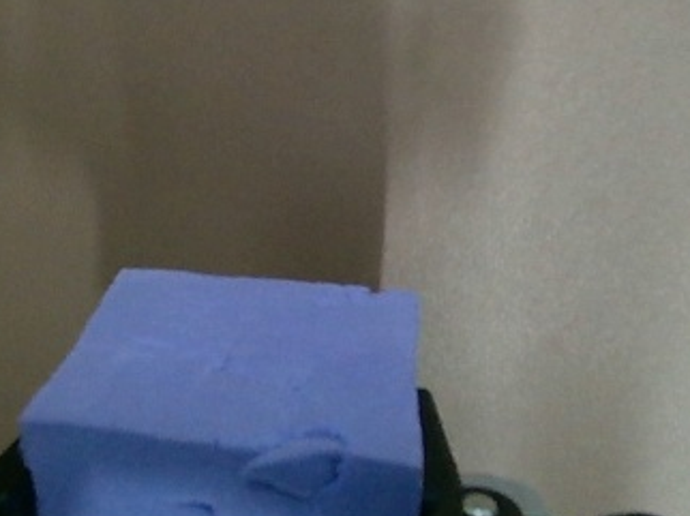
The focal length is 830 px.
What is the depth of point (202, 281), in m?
0.159
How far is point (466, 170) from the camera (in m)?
0.200
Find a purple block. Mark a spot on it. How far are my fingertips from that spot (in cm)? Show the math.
Where the fingertips would meet: at (243, 455), depth ≈ 16.4 cm
Purple block: at (226, 442), depth ≈ 11.5 cm
Forward = object depth - fingertip depth = 11.5 - 16.4 = -4.9 cm
Right of the fingertips ≈ 0.1 cm
Down from the fingertips ≈ -2.0 cm
Distance = √(forward² + right² + down²) = √((-4.9)² + 0.1² + (-2.0)²) = 5.3 cm
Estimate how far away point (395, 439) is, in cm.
11.7
